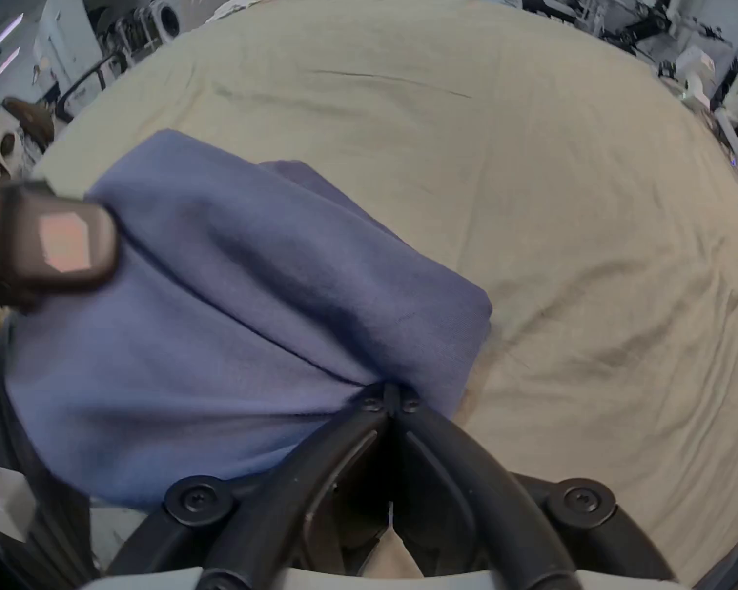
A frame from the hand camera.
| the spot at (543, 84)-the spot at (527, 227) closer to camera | the spot at (527, 227) |
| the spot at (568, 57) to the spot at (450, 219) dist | 0.41 m |
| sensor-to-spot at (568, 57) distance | 0.23 m |
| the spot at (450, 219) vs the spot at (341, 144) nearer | the spot at (450, 219) |
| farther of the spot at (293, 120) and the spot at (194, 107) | the spot at (194, 107) |
